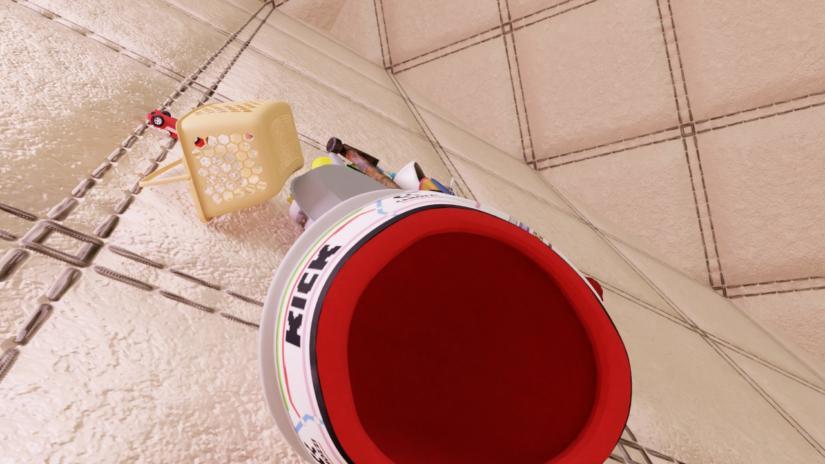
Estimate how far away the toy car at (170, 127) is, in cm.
88.5
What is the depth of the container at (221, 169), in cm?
75.9
